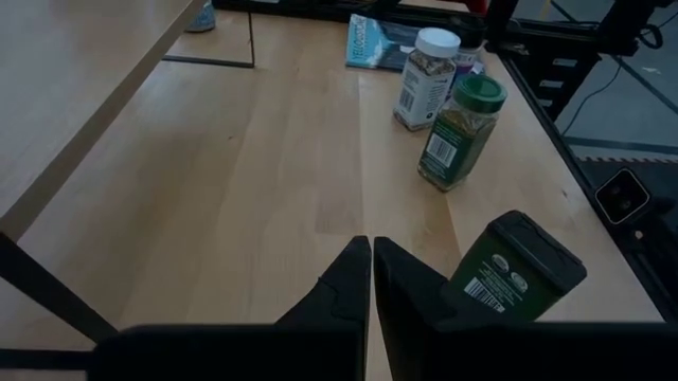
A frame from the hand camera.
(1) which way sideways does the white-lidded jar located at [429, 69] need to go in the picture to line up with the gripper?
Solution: Left
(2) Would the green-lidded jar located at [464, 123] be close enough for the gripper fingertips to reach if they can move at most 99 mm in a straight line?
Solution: No
